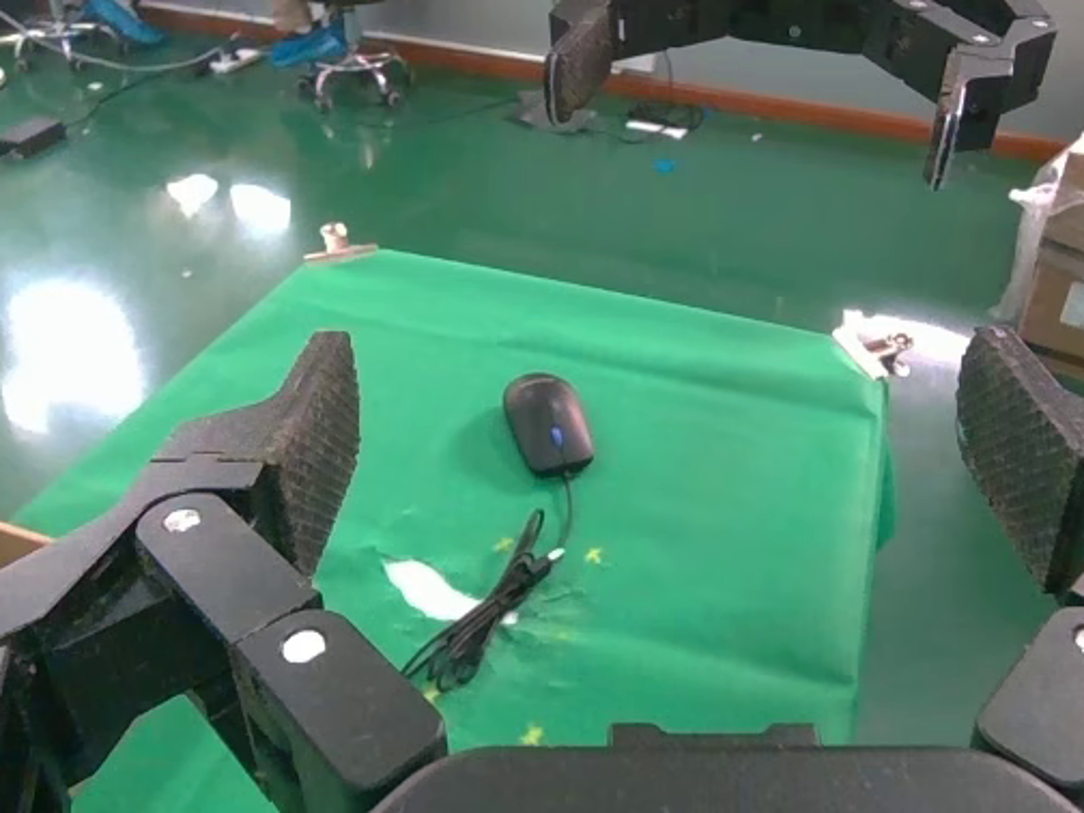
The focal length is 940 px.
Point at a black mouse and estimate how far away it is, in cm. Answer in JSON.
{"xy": [551, 422], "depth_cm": 72.4}
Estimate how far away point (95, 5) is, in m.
3.518
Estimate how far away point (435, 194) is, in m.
2.651
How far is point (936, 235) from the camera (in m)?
2.528
